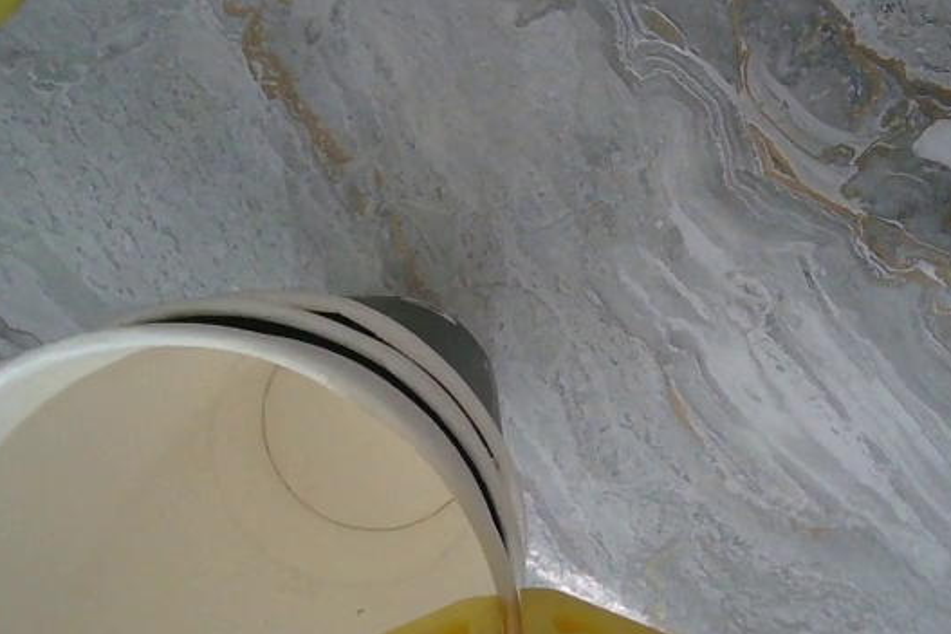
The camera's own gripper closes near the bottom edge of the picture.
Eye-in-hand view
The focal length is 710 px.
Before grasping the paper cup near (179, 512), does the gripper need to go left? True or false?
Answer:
true
